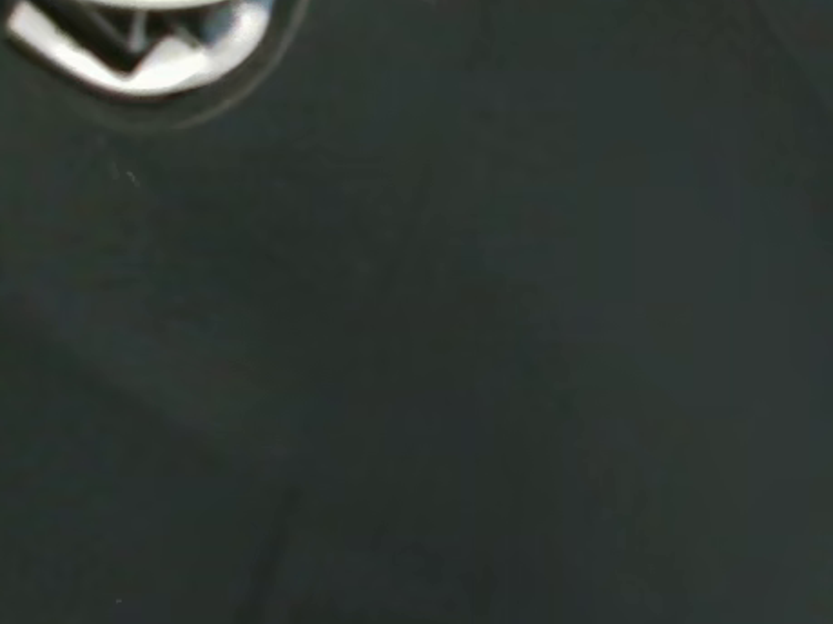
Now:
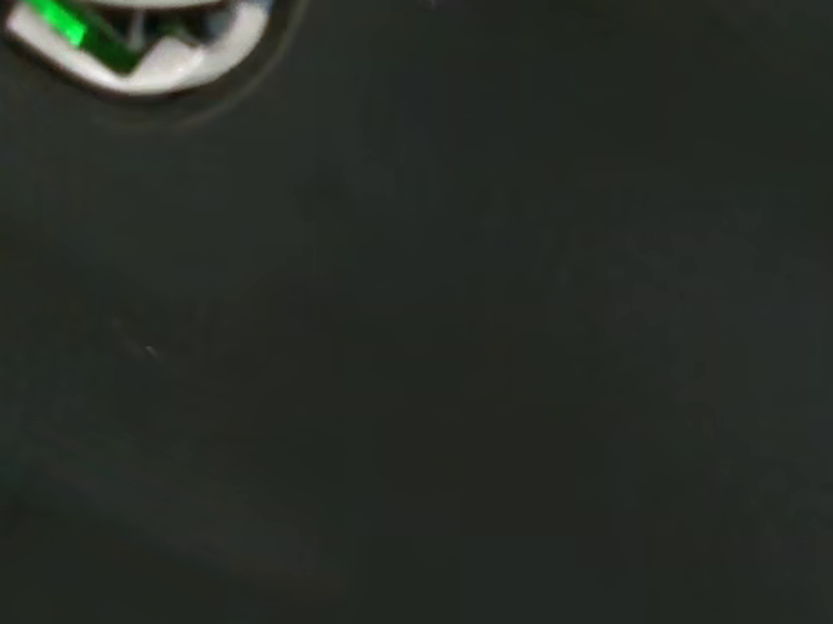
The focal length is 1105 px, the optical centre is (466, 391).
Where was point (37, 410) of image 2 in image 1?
[7, 211]
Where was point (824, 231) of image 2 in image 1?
[777, 208]
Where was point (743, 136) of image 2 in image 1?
[726, 97]
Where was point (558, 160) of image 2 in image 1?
[556, 77]
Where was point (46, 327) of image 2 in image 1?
[29, 125]
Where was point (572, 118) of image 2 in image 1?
[577, 38]
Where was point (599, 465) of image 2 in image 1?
[535, 388]
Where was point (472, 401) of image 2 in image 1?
[431, 300]
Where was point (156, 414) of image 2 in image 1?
[126, 243]
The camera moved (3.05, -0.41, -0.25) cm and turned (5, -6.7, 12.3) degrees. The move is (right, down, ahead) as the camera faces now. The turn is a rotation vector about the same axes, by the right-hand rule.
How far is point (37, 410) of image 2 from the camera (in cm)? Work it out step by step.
Match in image 1: (7, 211)
Lens distortion: small
Corrected for the turn = (7, 211) rotated by (-5, 6.7, -12.3) degrees = (138, 397)
Parallax in x = 138 − 37 = 101 px
Pixels from centre = 138 − 466 = -328 px
Depth = (focal length × move right − pixels from centre × move ahead) ÷ parallax = (1105 × 3.05 − (-328) × (-0.25)) ÷ 101 = (3370.25 − 82) ÷ 101 = 3288.25 ÷ 101 = 32.6 cm
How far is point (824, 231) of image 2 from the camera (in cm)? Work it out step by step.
Match in image 1: (777, 208)
Lens distortion: small
Corrected for the turn = (777, 208) rotated by (-5, 6.7, -12.3) degrees = (878, 223)
Parallax in x = 878 − 824 = 54 px
Pixels from centre = 878 − 466 = 412 px
Depth = (focal length × move right − pixels from centre × move ahead) ÷ parallax = (1105 × 3.05 − 412 × (-0.25)) ÷ 54 = (3370.25 − (-103)) ÷ 54 = 3473.25 ÷ 54 = 64.3 cm
